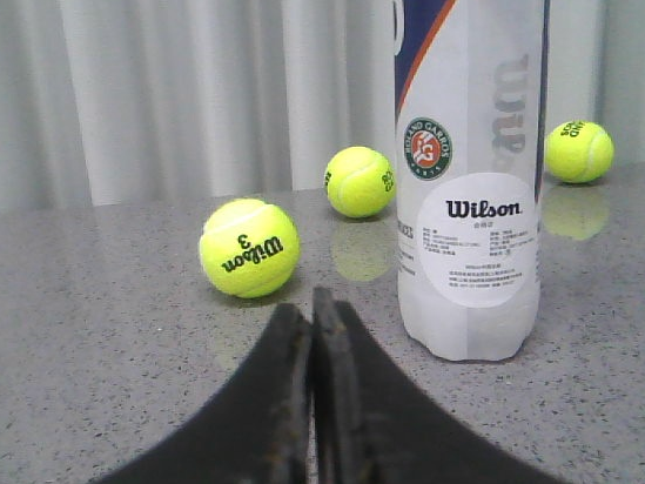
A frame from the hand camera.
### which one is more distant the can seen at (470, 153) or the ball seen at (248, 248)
That's the ball.

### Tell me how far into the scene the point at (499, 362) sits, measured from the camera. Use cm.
31.1 centimeters from the camera.

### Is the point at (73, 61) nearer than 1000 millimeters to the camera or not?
Yes.

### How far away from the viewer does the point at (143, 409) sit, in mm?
The point at (143, 409) sits about 289 millimeters away.

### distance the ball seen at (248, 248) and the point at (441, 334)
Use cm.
Looks like 13.2 centimeters.

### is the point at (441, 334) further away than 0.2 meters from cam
Yes.

